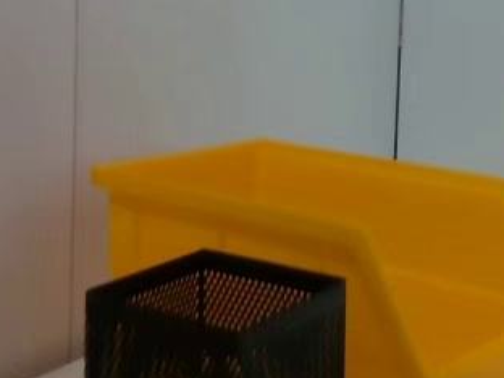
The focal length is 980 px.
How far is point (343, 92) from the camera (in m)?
0.834
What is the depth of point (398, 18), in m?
0.904
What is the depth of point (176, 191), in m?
0.488
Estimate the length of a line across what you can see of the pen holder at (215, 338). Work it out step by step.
True span ≈ 9.5 cm
Opposite edges: (86, 343), (344, 343)
Span in pixels = 344 - 86 = 258 px
